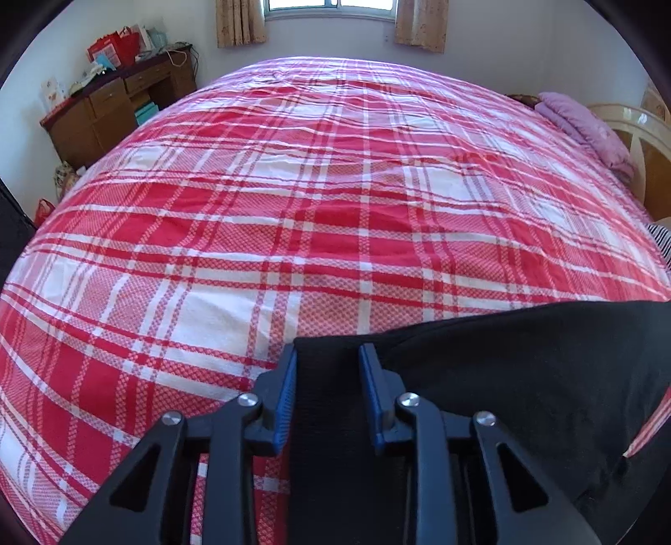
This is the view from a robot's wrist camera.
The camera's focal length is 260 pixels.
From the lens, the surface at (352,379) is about 0.12 m away.
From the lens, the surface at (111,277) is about 0.13 m away.
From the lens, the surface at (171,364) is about 0.11 m away.
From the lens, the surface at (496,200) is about 0.21 m away.
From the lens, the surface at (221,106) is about 0.29 m away.
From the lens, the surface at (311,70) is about 0.53 m away.
